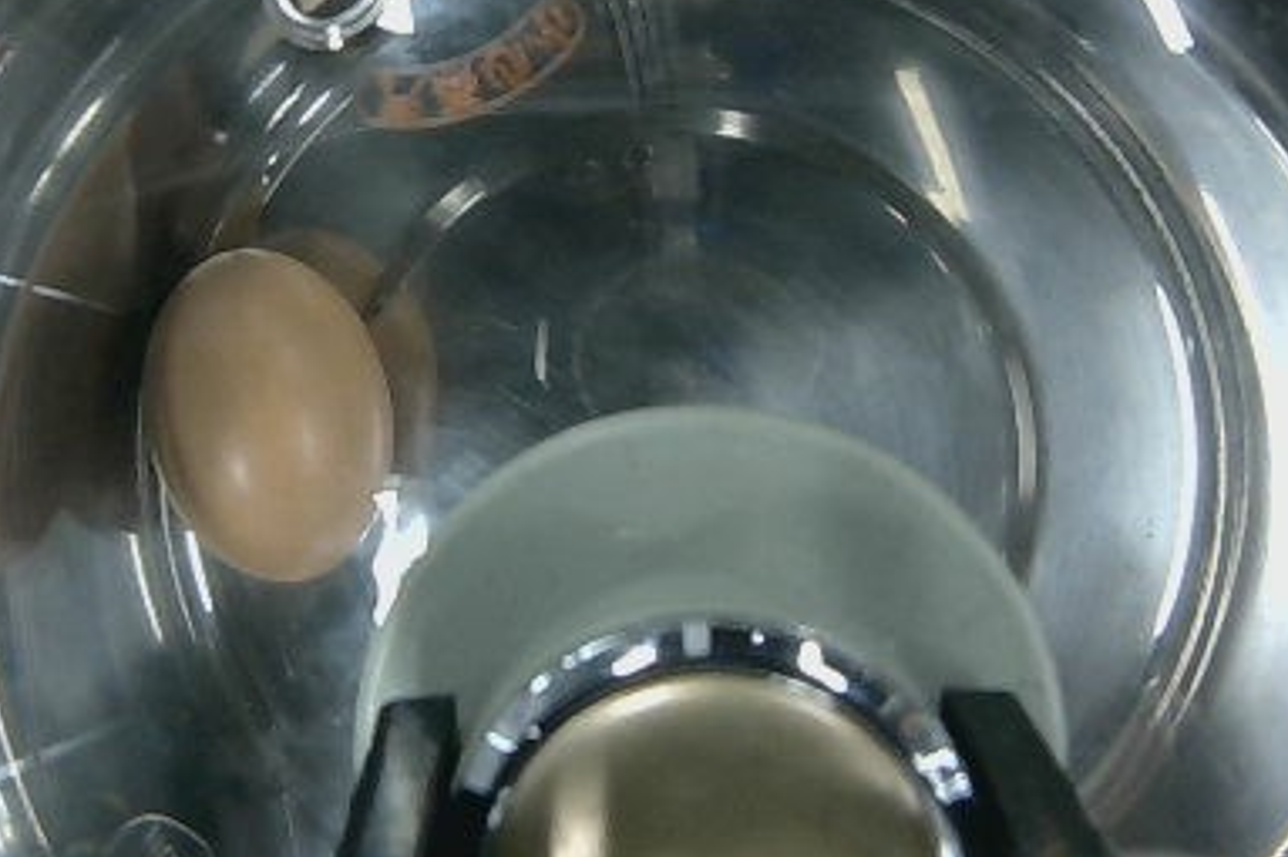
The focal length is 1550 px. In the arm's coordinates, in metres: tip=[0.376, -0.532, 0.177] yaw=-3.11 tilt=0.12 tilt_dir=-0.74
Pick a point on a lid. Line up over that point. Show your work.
Lid: at (1151, 159)
Where the gripper would land: (697, 792)
Gap right in the image ~ 0.068 m
Gap up in the image ~ 0.066 m
Image right, in the arm's axes = (cos(yaw), sin(yaw)) = (cos(-3.11), sin(-3.11)) = (-1.000, -0.032)
Image up, in the arm's axes = (-sin(yaw), cos(yaw)) = (0.032, -1.000)
Move = gap right * image right + gap up * image up = 0.068 * (-1.000, -0.032) + 0.066 * (0.032, -1.000) = (-0.066, -0.068) m
Goal = tip + move = (0.376, -0.532) + (-0.066, -0.068) = (0.310, -0.600) m
Distance to move = sqrt((-0.066)**2 + (-0.068)**2) = 0.095 m
Lined up before the move (within 0.02 m)? 0.095 >= 0.02, so no
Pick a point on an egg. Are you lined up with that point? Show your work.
Egg: at (270, 401)
Where the gripper would land: (697, 792)
Gap right in the image ~ -0.072 m
Gap up in the image ~ 0.029 m
Image right, in the arm's axes = (cos(yaw), sin(yaw)) = (cos(-3.11), sin(-3.11)) = (-1.000, -0.032)
Image up, in the arm's axes = (-sin(yaw), cos(yaw)) = (0.032, -1.000)
Move = gap right * image right + gap up * image up = -0.072 * (-1.000, -0.032) + 0.029 * (0.032, -1.000) = (0.073, -0.027) m
Goal = tip + move = (0.376, -0.532) + (0.073, -0.027) = (0.449, -0.559) m
Distance to move = sqrt(0.073**2 + (-0.027)**2) = 0.078 m
Lined up (within 0.02 m)? 0.078 >= 0.02, so no
